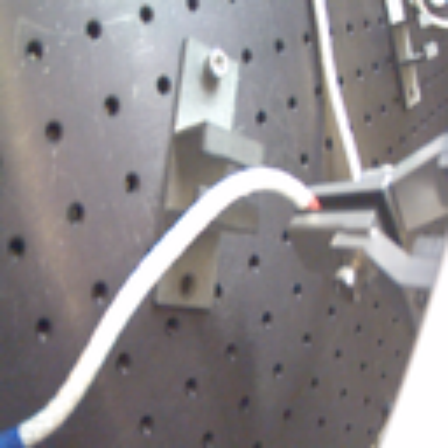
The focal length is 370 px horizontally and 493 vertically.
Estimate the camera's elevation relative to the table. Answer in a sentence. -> The camera is 135 millimeters above the table.
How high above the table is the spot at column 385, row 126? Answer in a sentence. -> The spot at column 385, row 126 is 0 millimeters above the table.
